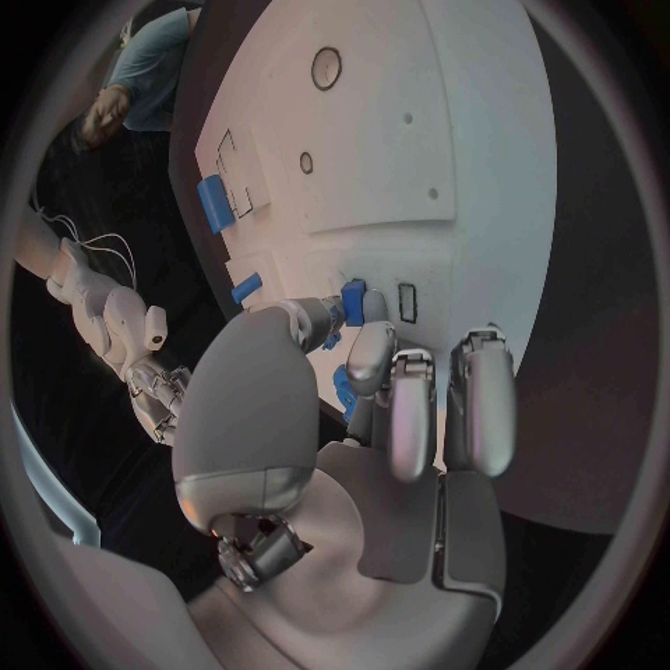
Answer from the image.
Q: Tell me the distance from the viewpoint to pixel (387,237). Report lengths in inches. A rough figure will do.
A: Estimated at 4 inches.
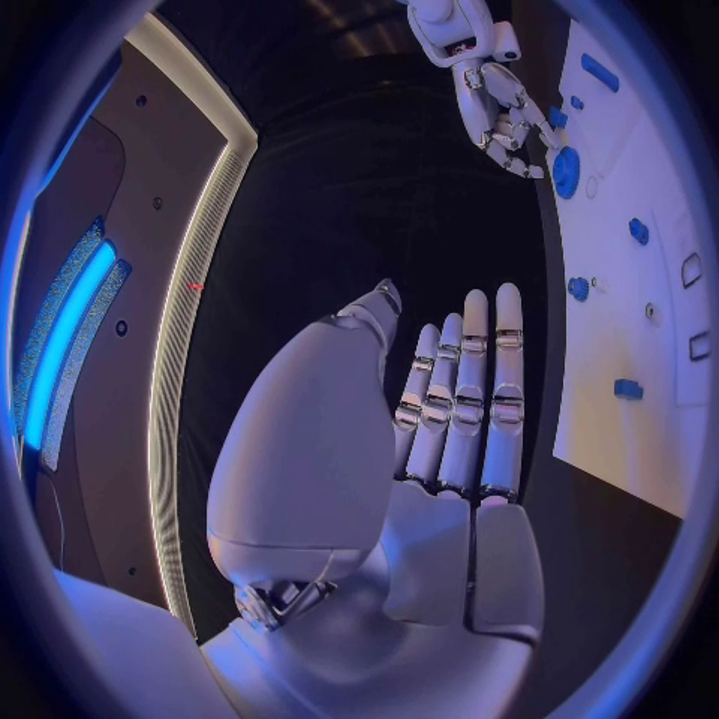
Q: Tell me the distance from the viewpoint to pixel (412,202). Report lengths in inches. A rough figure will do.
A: Estimated at 23 inches.
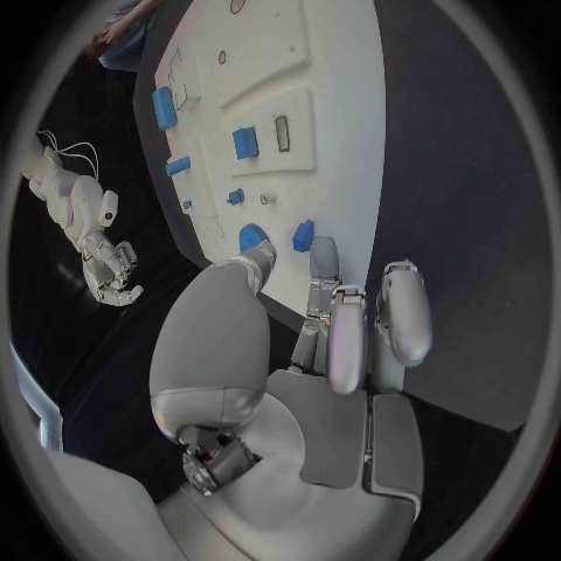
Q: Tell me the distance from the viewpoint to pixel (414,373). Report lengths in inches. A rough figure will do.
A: Estimated at 6 inches.
